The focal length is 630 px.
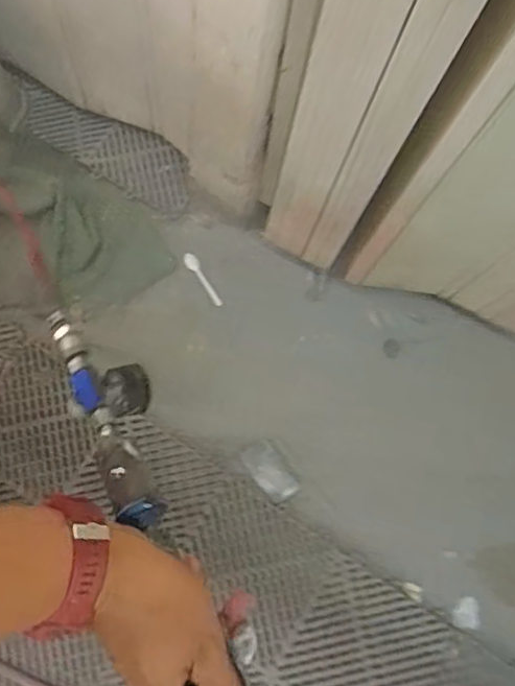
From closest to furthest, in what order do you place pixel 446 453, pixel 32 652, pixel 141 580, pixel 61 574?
1. pixel 61 574
2. pixel 141 580
3. pixel 32 652
4. pixel 446 453

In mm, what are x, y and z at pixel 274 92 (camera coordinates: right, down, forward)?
(20, -312, 763)

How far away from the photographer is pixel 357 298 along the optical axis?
1.107 m

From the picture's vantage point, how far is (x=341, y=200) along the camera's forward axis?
0.805m

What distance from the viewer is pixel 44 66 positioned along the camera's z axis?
987 millimetres

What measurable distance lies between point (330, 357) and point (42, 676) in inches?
25.27

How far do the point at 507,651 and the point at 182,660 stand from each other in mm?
788

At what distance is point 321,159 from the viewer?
2.512 feet

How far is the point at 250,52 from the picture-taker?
64.8 centimetres

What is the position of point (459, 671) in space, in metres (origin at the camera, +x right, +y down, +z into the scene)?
(0.283, 0.463, 0.982)

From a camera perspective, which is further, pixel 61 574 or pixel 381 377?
pixel 381 377

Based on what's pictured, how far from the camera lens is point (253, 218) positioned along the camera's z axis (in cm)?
109.2

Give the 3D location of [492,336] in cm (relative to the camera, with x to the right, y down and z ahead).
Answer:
(38.4, -1.5, 108.6)

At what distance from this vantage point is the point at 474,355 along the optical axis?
3.531 feet

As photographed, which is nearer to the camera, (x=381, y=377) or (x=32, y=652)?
(x=32, y=652)

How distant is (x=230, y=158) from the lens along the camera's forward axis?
893mm

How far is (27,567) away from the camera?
33.5cm

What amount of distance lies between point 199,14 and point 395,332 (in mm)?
637

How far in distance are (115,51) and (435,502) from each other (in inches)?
32.64

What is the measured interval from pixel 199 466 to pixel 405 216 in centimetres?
49.5

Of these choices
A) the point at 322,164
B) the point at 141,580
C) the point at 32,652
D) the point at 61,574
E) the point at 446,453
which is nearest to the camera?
the point at 61,574

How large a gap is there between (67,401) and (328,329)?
0.453 metres

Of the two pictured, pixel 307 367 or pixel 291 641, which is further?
pixel 307 367
